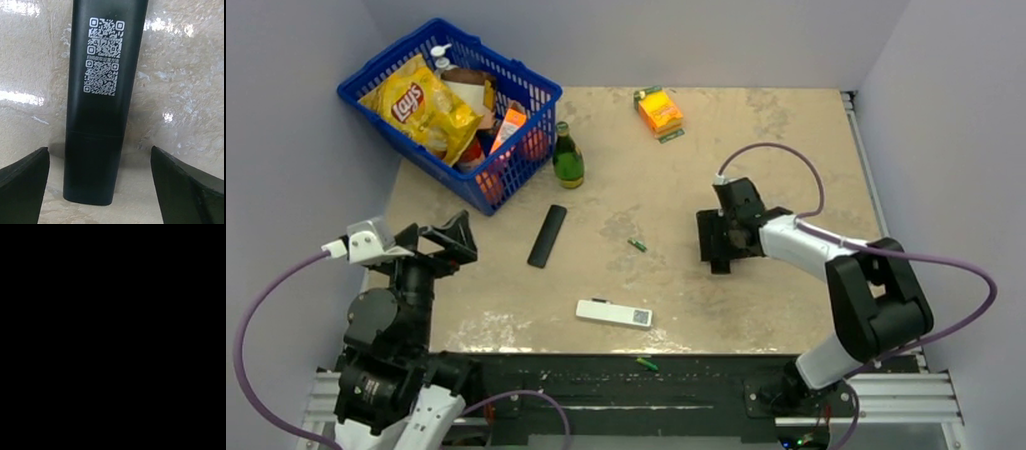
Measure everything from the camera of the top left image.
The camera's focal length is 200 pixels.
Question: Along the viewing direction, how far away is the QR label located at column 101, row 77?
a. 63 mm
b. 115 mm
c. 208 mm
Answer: b.

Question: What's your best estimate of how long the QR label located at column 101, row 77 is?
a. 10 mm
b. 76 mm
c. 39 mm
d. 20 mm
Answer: c.

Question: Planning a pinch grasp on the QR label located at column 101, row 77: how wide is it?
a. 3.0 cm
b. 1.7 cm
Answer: b.

